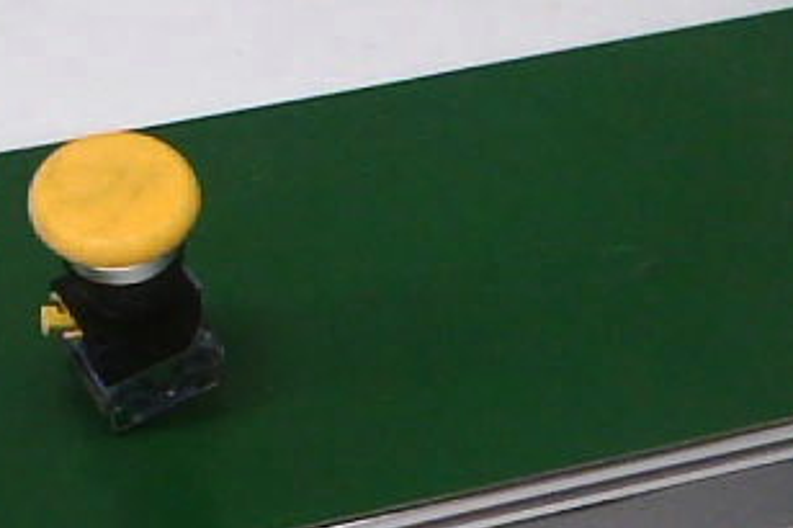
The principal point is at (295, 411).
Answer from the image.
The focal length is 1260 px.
Provide the 3D position vector of the yellow button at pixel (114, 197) in the camera's frame, axes x right, y down, z forward, in cm.
(-4.0, -4.7, 27.9)
